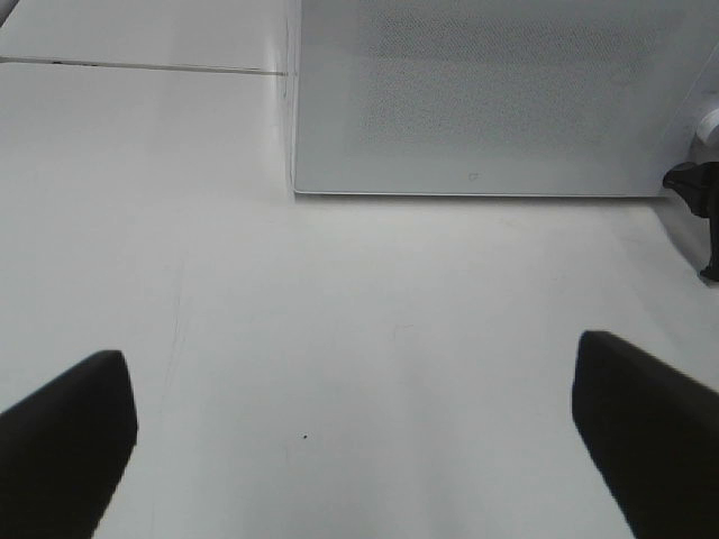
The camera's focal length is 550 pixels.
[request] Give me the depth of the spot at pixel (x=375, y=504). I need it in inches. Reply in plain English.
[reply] The distance between the lens and the spot at pixel (x=375, y=504) is 13.7 in.
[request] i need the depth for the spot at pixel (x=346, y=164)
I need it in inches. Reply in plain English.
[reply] The spot at pixel (x=346, y=164) has a depth from the camera of 20.2 in.
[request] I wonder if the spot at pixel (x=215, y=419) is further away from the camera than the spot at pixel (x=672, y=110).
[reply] nope
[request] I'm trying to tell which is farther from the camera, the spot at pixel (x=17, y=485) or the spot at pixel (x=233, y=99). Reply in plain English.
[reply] Comparing how far the spot at pixel (x=17, y=485) and the spot at pixel (x=233, y=99) are from the camera, the farther is the spot at pixel (x=233, y=99).
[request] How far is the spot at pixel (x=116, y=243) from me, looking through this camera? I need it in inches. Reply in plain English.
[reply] The camera is separated from the spot at pixel (x=116, y=243) by 19.2 in.
